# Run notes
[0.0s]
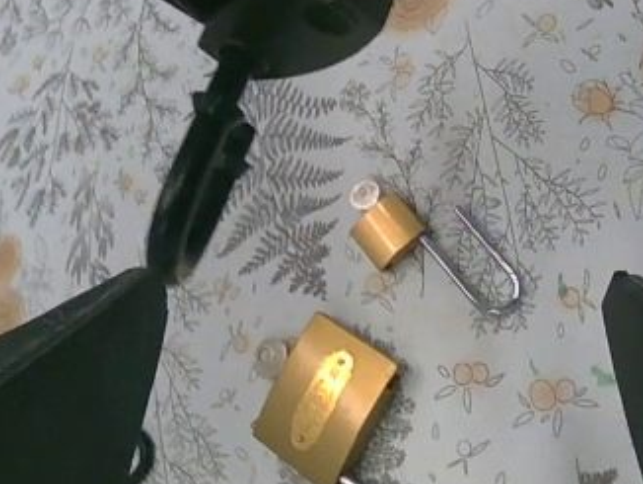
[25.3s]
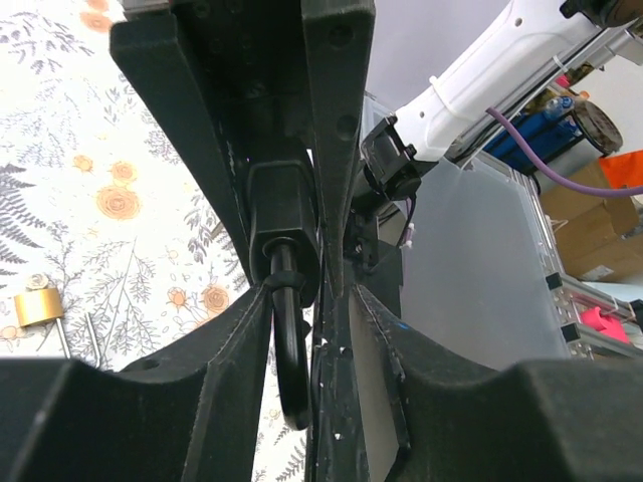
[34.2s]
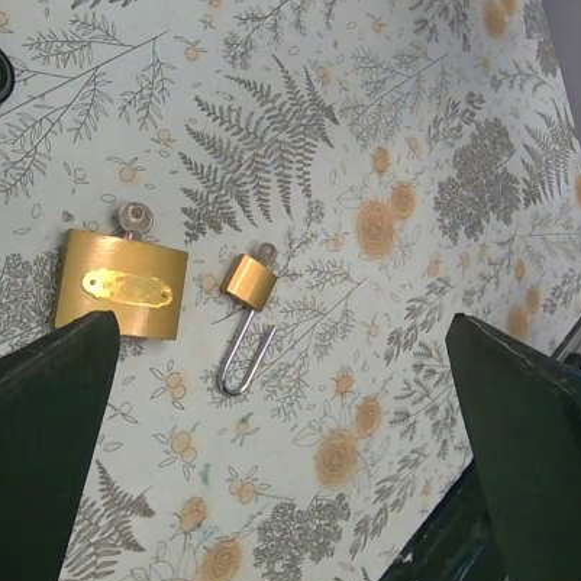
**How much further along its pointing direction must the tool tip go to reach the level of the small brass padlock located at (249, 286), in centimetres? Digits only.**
12.9

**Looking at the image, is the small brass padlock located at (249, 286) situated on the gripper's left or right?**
left

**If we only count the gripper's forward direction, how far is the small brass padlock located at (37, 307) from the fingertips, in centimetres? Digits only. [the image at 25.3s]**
7.7

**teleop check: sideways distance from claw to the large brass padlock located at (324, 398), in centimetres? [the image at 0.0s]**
left 3.0

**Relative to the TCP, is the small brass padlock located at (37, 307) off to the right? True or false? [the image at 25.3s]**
false

